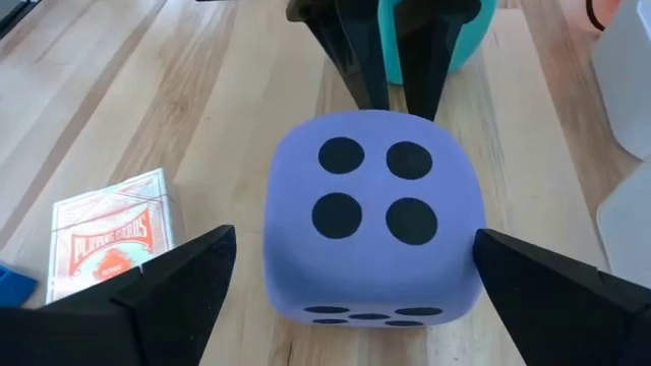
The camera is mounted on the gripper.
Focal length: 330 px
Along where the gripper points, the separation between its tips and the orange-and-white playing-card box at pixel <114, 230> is 7 centimetres.
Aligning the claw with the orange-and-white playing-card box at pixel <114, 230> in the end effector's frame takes 13 centimetres to the left and 3 centimetres down.
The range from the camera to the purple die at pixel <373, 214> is 11 centimetres.
